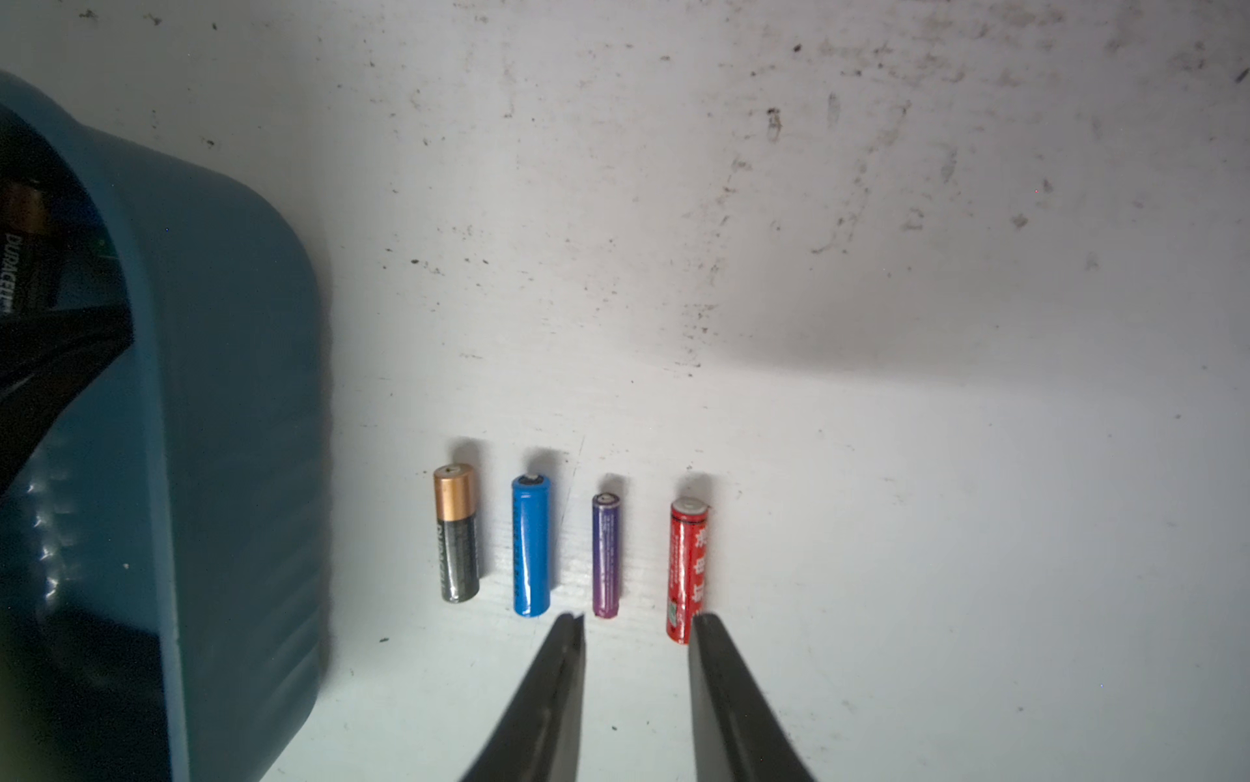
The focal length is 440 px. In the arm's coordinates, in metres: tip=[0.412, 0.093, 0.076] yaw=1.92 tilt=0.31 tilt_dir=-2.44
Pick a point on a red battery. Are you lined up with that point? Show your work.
Red battery: at (687, 528)
Going straight down, the gripper lands at: (647, 502)
Error right in the image ≈ 0.015 m
Error up in the image ≈ -0.002 m
Image right, in the arm's axes = (cos(yaw), sin(yaw)) = (cos(1.92), sin(1.92)) = (-0.342, 0.940)
Image up, in the arm's axes = (-sin(yaw), cos(yaw)) = (-0.940, -0.342)
Move = error right * image right + error up * image up = 0.015 * (-0.342, 0.940) + (-0.002) * (-0.940, -0.342) = (-0.003, 0.015) m
Goal = tip + move = (0.412, 0.093) + (-0.003, 0.015) = (0.409, 0.108) m
Distance to move = sqrt((-0.003)^2 + 0.015^2) = 0.015 m
Lined up (within 0.02 m)? 0.015 < 0.02, so yes
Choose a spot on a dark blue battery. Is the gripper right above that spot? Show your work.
Dark blue battery: at (531, 487)
Going straight down, the gripper lands at: (647, 502)
Error right in the image ≈ -0.041 m
Error up in the image ≈ 0.008 m
Image right, in the arm's axes = (cos(yaw), sin(yaw)) = (cos(1.92), sin(1.92)) = (-0.342, 0.940)
Image up, in the arm's axes = (-sin(yaw), cos(yaw)) = (-0.940, -0.342)
Move = error right * image right + error up * image up = -0.041 * (-0.342, 0.940) + 0.008 * (-0.940, -0.342) = (0.007, -0.041) m
Goal = tip + move = (0.412, 0.093) + (0.007, -0.041) = (0.419, 0.052) m
Distance to move = sqrt(0.007^2 + (-0.041)^2) = 0.042 m
Lined up (within 0.02 m)? 0.042 >= 0.02, so no
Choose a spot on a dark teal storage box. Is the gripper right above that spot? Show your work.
Dark teal storage box: at (184, 449)
Going straight down, the gripper lands at: (647, 502)
Error right in the image ≈ -0.109 m
Error up in the image ≈ 0.034 m
Image right, in the arm's axes = (cos(yaw), sin(yaw)) = (cos(1.92), sin(1.92)) = (-0.342, 0.940)
Image up, in the arm's axes = (-sin(yaw), cos(yaw)) = (-0.940, -0.342)
Move = error right * image right + error up * image up = -0.109 * (-0.342, 0.940) + 0.034 * (-0.940, -0.342) = (0.005, -0.114) m
Goal = tip + move = (0.412, 0.093) + (0.005, -0.114) = (0.417, -0.021) m
Distance to move = sqrt(0.005^2 + (-0.114)^2) = 0.114 m
Lined up (within 0.02 m)? 0.114 >= 0.02, so no
